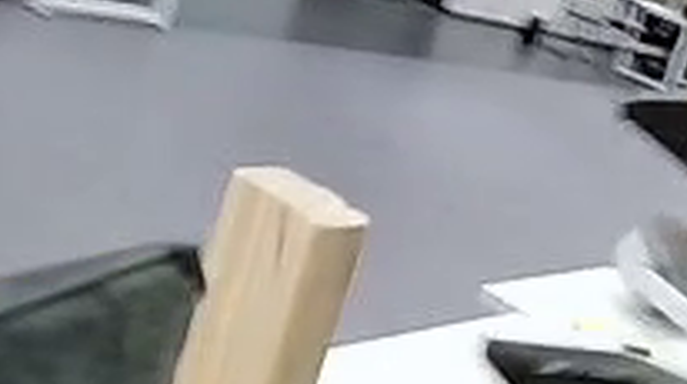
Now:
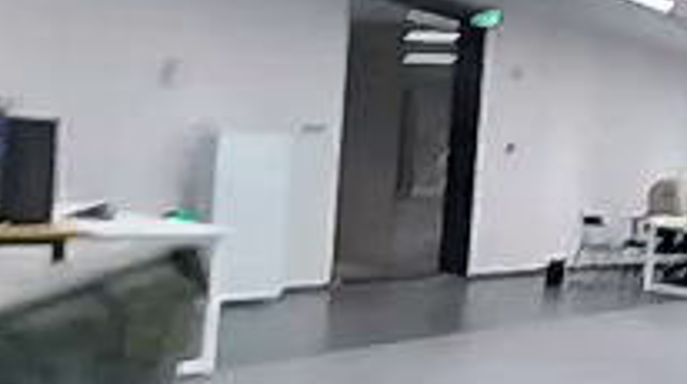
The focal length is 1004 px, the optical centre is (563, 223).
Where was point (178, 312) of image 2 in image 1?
on the gripper
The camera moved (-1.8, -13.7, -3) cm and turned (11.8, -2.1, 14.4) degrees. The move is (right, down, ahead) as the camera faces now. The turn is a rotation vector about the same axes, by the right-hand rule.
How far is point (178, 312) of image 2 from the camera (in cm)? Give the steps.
In image 1: it moves with the camera, so can't triangulate
Estimated depth ~ 8.9 cm
